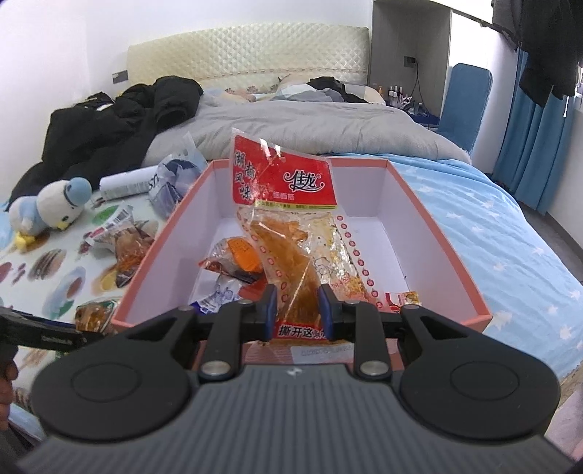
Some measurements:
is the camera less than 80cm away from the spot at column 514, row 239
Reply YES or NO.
YES

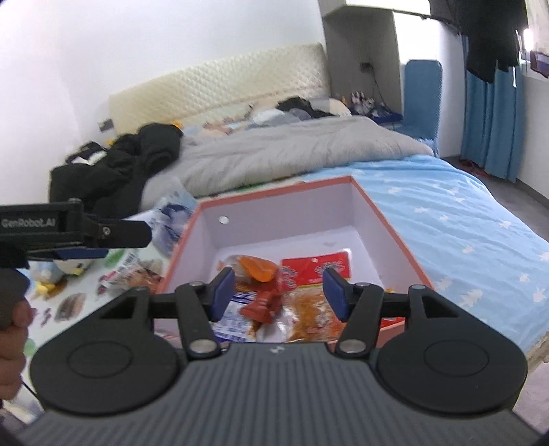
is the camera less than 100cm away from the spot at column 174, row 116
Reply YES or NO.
NO

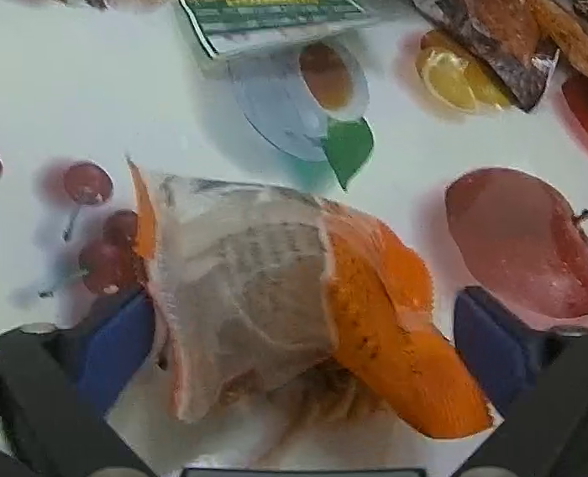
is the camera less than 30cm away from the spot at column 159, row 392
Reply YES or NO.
YES

